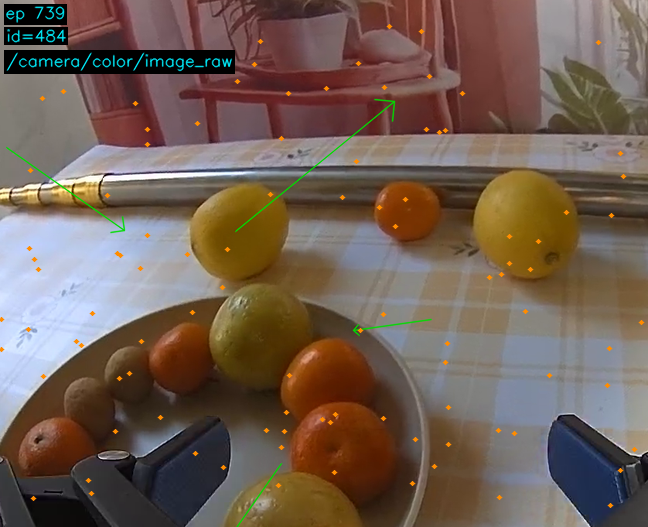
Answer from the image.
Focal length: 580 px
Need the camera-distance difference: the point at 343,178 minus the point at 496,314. 10.5 cm
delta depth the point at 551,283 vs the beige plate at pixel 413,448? 9.3 cm
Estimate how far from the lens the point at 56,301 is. 38.7 cm
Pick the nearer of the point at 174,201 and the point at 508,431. The point at 508,431
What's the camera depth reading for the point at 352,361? 22.9 cm
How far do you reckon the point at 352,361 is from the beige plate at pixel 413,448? 4.6 cm
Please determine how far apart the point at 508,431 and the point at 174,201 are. 33.0 cm
